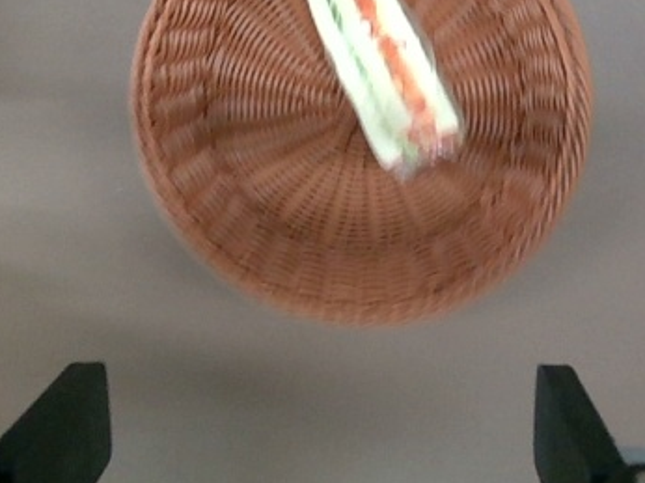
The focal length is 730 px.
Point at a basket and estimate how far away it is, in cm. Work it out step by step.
Position in the image: (284, 133)
Opposite edges: (133, 97), (591, 97)
Size in the image = 591 - 133 = 458 px
Physical size ≈ 29.0 cm
Depth = focal length · physical size / size in the image = 730 · 29.0 / 458 = 46.2 cm
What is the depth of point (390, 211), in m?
0.519
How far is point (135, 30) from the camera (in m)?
0.507
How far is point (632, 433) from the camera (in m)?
0.567
